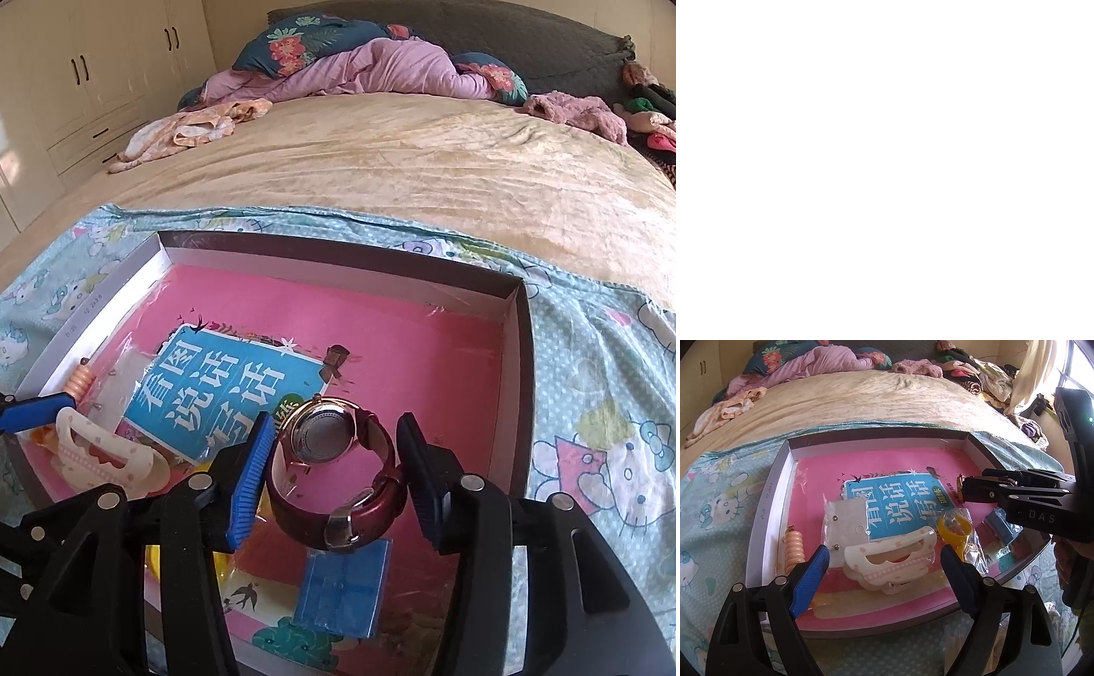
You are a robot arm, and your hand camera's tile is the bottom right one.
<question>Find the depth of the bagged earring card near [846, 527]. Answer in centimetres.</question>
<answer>about 14.3 centimetres</answer>
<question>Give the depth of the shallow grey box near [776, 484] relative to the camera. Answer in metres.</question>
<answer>about 0.155 metres</answer>
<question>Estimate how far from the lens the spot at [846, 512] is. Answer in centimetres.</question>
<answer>about 15.3 centimetres</answer>
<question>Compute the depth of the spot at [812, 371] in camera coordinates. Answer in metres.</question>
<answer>about 0.804 metres</answer>
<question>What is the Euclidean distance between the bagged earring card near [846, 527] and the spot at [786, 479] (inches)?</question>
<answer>about 4.4 inches</answer>
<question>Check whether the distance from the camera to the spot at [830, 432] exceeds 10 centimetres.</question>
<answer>yes</answer>
